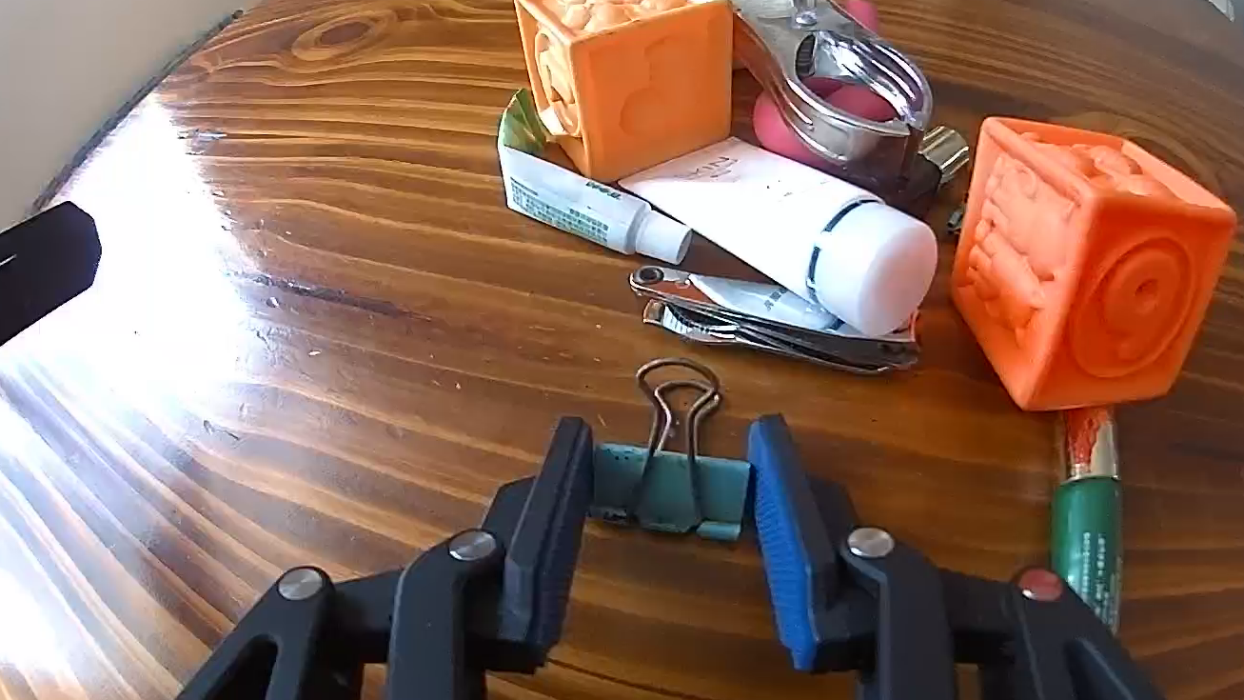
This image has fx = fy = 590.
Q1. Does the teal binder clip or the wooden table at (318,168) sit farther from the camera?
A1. The wooden table

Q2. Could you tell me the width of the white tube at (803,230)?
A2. 3 centimetres

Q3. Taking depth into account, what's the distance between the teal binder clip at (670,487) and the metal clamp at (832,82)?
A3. 13 centimetres

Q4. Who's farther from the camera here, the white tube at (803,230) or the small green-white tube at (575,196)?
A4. The small green-white tube

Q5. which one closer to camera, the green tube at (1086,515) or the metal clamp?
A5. The green tube

